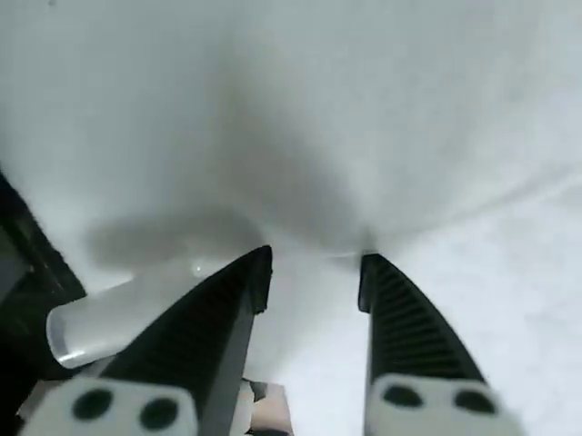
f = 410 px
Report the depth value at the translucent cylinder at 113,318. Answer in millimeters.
It's 130 millimeters away.

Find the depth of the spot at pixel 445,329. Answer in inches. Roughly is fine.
About 4 inches from the camera.

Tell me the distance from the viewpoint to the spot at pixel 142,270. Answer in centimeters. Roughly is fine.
Looks like 14 centimeters.

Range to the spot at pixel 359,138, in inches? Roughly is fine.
It's 4 inches away.

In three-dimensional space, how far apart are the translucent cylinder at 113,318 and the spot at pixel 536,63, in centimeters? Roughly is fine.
roughly 14 centimeters

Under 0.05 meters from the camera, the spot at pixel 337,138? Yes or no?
no

